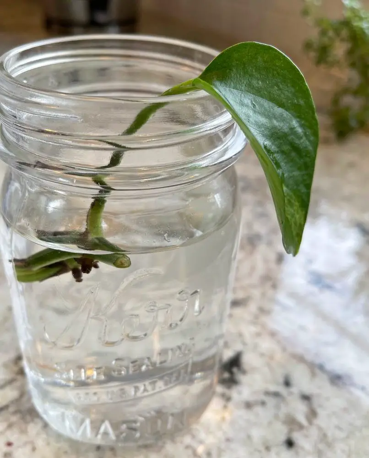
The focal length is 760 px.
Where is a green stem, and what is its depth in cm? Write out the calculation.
Pixel: (93, 218)
Edge pixels: (40, 280), (187, 81)
Size in pixels = sqrt((187 - 40)^2 + (280 - 81)^2) = 247 px
True size ≈ 9.6 cm
Distance = focal length * true size / size in pixels = 760 * 9.6 / 247 = 29.5 cm
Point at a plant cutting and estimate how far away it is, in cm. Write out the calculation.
Pixel: (263, 125)
Edge pixels: (20, 280), (308, 93)
Size in pixels = sqrt((308 - 20)^2 + (280 - 93)^2) = 343 px
True size ≈ 11.2 cm
Distance = focal length * true size / size in pixels = 760 * 11.2 / 343 = 24.8 cm
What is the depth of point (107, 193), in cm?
28.1
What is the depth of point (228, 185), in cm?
32.3
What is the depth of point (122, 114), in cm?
27.0
